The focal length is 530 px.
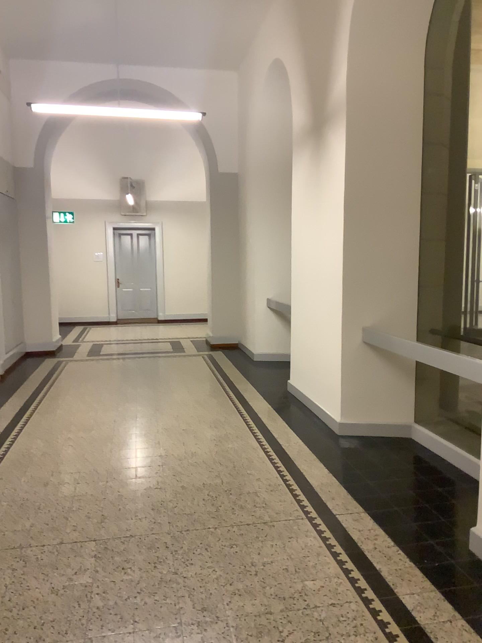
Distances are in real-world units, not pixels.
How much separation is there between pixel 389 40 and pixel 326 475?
3443 millimetres

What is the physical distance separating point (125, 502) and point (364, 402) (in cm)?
229

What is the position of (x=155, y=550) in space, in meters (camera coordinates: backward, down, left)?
(-2.84, 1.26, 0.45)

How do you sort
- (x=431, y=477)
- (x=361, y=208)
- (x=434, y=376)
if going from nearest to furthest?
1. (x=431, y=477)
2. (x=361, y=208)
3. (x=434, y=376)

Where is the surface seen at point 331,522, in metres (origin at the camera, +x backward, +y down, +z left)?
(-3.12, 1.22, -0.54)

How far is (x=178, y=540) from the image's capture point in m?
2.94

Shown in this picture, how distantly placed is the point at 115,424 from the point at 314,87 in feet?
11.9

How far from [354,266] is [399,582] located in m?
2.66

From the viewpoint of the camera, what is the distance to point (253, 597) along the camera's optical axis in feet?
8.03

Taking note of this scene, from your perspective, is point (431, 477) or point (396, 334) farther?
point (396, 334)

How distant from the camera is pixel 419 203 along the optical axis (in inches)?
179

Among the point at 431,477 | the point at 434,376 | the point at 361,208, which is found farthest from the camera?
the point at 434,376

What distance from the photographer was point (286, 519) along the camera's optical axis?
3.17 metres

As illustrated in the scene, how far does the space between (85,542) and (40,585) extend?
386 millimetres

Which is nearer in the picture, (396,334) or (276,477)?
(276,477)

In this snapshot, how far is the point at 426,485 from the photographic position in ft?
11.9

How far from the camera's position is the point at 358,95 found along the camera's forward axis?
14.5 feet

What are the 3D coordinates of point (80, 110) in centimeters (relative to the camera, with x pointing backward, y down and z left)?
(-484, -185, 145)

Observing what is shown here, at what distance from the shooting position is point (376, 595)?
2443 mm

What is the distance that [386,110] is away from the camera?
4371 millimetres

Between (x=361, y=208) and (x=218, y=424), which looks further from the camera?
(x=218, y=424)

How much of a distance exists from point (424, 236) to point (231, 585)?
330 cm

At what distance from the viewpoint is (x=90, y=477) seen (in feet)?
12.4
